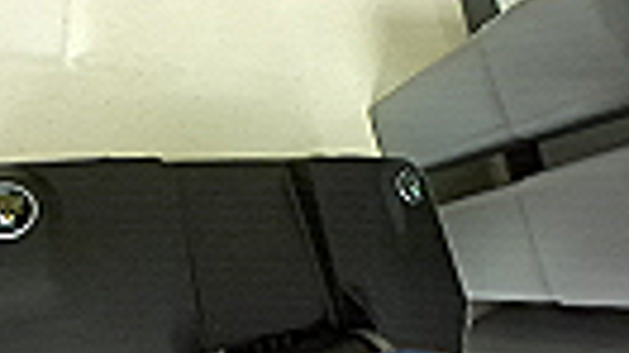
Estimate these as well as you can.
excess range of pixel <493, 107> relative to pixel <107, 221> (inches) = 15
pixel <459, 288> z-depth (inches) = 27
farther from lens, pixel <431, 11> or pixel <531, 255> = pixel <431, 11>
